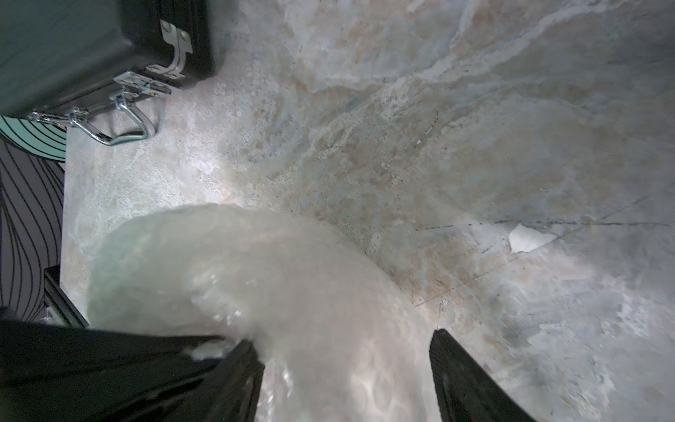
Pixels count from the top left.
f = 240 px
To bring the jaws onto the black case at (71, 43) vertically in the wrist view, the gripper should travel eleven centimetres up.
The left/right displacement of the black case at (71, 43) relative to the tool tip is twenty-two centimetres left.
